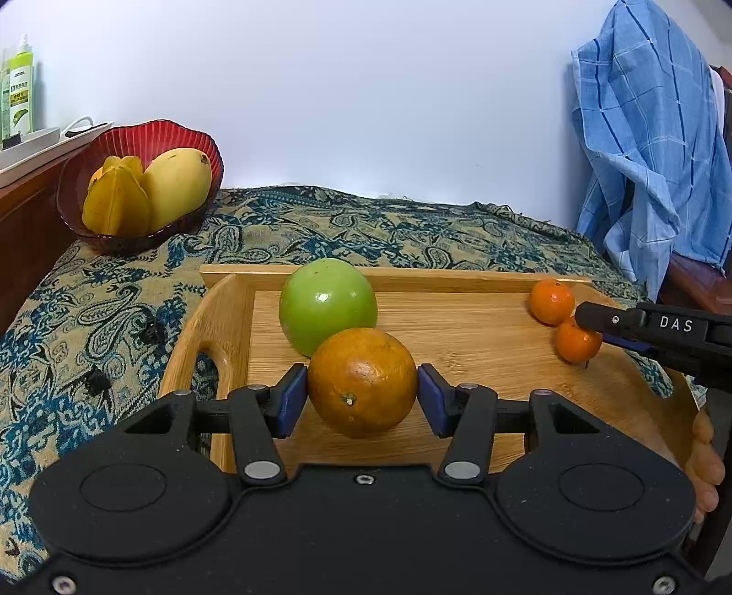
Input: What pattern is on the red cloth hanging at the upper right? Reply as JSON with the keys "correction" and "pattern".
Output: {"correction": "The hanging cloth is blue, not red.", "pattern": "checked lines"}
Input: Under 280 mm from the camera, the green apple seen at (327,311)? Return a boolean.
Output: True
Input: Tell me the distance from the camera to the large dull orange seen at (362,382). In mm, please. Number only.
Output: 124
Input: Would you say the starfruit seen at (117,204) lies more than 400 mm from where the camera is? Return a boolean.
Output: False
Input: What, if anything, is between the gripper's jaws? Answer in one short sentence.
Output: A round, brownish-orange fruit is between the gripper's jaws.
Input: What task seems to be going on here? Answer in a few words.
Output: Moving fruit on or off a tray
